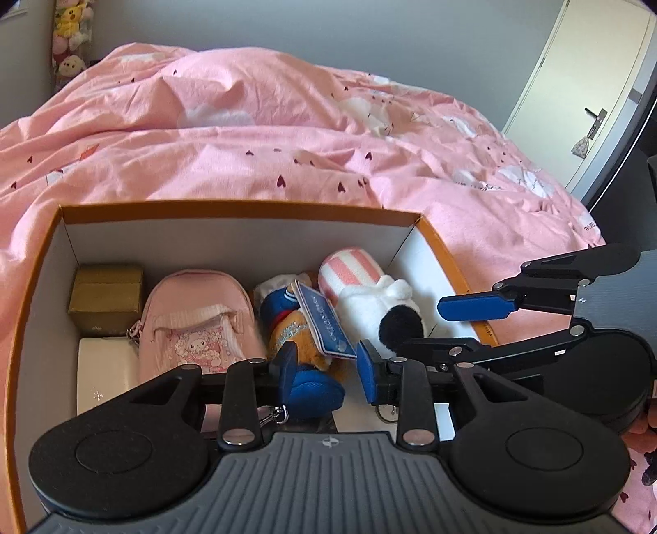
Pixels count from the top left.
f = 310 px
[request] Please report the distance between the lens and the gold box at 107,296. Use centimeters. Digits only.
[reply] 17.6
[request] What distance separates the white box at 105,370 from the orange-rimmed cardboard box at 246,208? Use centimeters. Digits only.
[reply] 15.9
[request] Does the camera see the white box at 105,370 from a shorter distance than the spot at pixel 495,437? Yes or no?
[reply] no
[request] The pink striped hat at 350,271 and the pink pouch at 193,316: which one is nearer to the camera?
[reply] pink pouch
